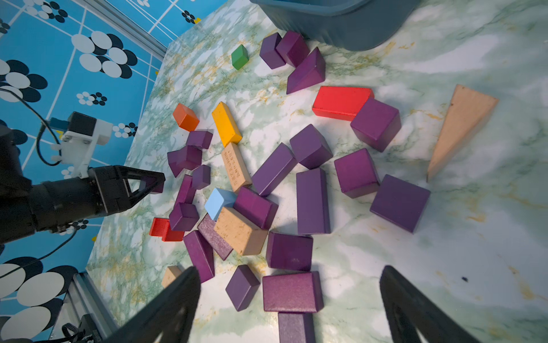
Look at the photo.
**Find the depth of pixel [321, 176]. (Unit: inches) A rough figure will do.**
8 in

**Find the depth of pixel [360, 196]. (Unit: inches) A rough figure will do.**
7 in

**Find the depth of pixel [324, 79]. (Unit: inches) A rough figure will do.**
9 in

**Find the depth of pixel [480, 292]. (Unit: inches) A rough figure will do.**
5 in

